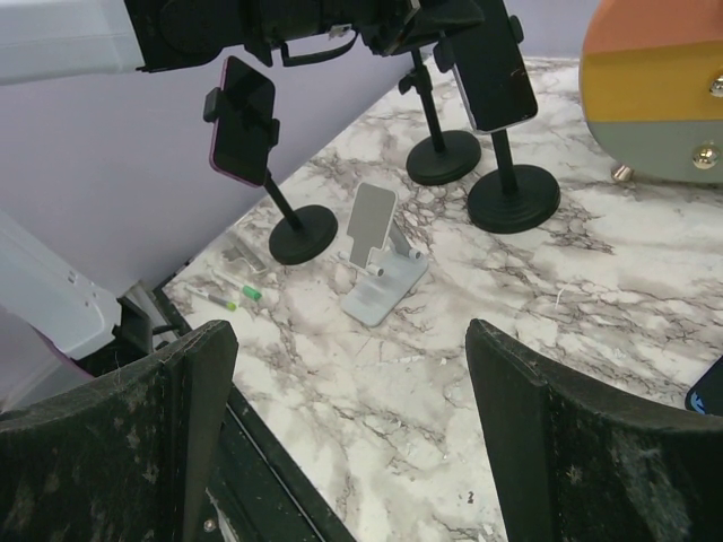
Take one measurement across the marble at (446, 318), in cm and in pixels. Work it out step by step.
Real size ≈ 48.1 cm
Edge pixels: (284, 444), (621, 184)
Size in the image = sqrt((621 - 284)^2 + (444 - 184)^2) = 426 px
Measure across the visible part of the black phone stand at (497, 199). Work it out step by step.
Real size ≈ 10.8 cm
Edge pixels: (473, 224), (530, 166)
Size in the image = sqrt((530 - 473)^2 + (224 - 166)^2) = 81 px
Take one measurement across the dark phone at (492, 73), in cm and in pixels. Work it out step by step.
Real size ≈ 9.7 cm
Edge pixels: (481, 23), (505, 128)
Size in the image = sqrt((505 - 481)^2 + (128 - 23)^2) = 108 px
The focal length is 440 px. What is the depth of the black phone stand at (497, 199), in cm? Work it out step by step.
Depth = focal length * real size / size in the image = 440 * 10.8 / 81 = 58.7 cm
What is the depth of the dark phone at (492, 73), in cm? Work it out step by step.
Depth = focal length * real size / size in the image = 440 * 9.7 / 108 = 39.5 cm
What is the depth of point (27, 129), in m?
0.596
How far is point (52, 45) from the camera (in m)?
0.296
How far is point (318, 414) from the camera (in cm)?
47.3
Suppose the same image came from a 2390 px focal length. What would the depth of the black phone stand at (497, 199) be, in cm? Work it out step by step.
Depth = focal length * real size / size in the image = 2390 * 10.8 / 81 = 318.7 cm
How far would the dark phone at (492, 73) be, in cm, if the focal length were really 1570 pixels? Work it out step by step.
Depth = focal length * real size / size in the image = 1570 * 9.7 / 108 = 141.0 cm
